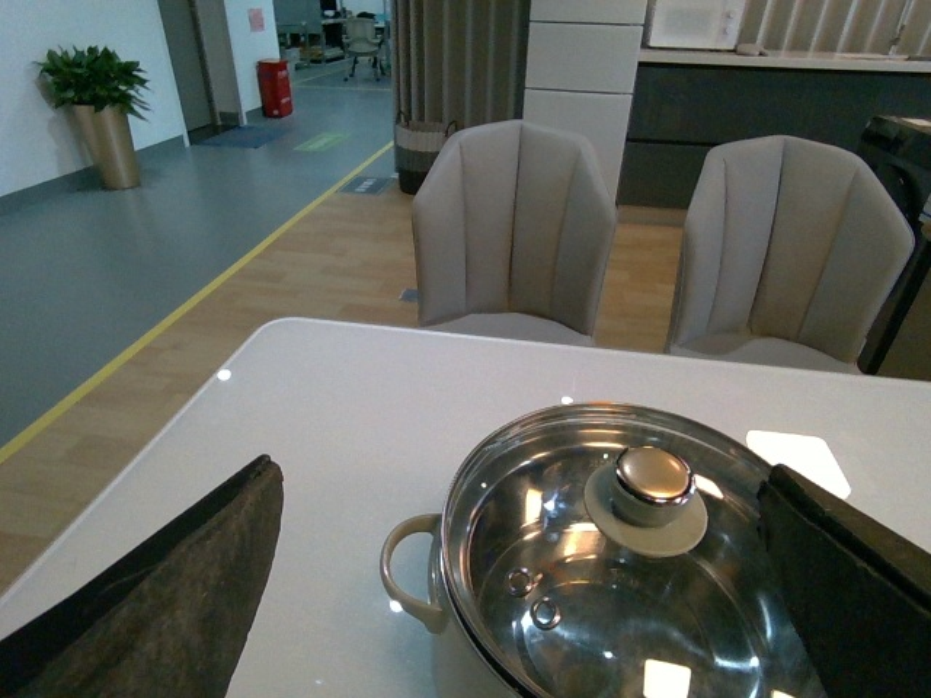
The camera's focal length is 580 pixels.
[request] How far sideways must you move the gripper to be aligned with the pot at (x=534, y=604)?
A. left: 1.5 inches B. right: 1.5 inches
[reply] B. right: 1.5 inches
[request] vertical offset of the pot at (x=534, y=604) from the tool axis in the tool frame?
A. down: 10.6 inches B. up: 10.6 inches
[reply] A. down: 10.6 inches
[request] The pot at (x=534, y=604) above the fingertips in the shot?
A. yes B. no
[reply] B. no
